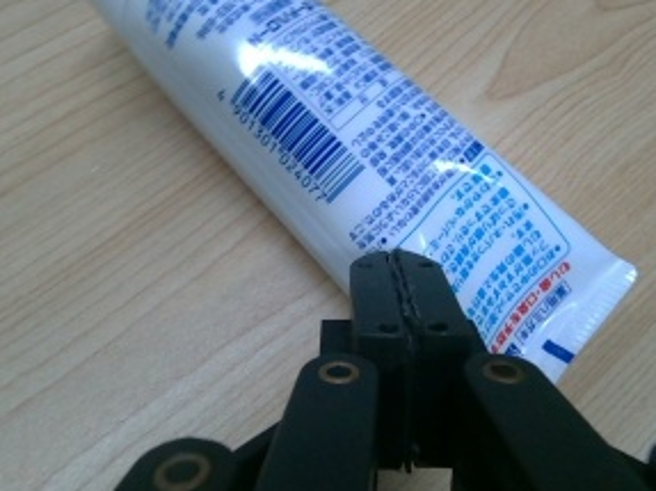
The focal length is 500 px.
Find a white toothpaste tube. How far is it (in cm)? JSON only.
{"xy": [373, 174], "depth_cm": 11.0}
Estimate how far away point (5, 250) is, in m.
0.122
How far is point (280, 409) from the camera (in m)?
0.116
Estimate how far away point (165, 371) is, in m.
0.117
